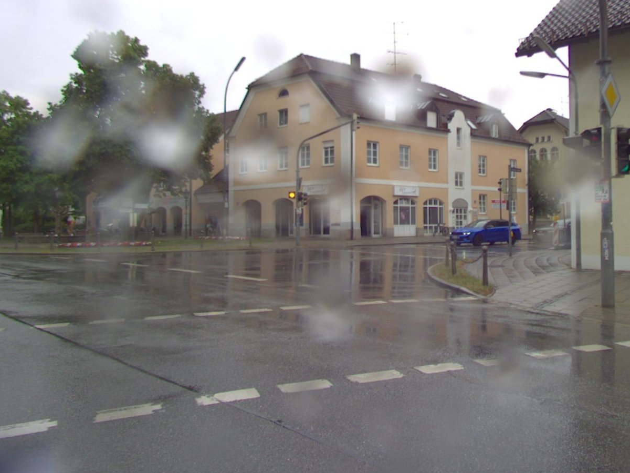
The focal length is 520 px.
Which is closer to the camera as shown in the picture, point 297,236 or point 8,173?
point 297,236

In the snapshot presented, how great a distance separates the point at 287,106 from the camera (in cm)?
3810

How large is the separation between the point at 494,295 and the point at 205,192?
124 ft

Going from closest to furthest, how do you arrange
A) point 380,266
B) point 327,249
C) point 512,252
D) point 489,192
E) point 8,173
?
point 512,252, point 327,249, point 380,266, point 489,192, point 8,173

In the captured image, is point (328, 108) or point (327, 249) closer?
point (327, 249)

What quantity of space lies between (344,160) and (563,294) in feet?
82.2

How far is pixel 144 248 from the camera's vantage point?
3210 centimetres

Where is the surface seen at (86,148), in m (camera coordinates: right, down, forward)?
(-13.16, -5.03, 32.18)

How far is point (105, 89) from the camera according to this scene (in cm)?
3469

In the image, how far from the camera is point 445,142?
39420mm

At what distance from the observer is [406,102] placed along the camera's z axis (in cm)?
4060

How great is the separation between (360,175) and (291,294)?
9786 millimetres

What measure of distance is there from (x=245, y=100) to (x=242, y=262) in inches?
481

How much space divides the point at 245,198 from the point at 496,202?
20834mm

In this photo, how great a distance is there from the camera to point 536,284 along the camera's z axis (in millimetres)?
11636

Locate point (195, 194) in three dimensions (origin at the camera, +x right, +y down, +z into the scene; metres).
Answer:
(-10.16, -3.58, 46.49)

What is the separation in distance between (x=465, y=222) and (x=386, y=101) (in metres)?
11.9

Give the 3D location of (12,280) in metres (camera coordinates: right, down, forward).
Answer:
(-7.39, 1.03, 14.03)

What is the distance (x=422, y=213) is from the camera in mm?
38092

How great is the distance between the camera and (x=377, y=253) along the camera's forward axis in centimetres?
3672

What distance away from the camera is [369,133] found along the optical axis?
35.2 m

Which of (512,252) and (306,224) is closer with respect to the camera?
(512,252)

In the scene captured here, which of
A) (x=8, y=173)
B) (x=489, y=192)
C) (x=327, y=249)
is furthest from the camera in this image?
(x=8, y=173)
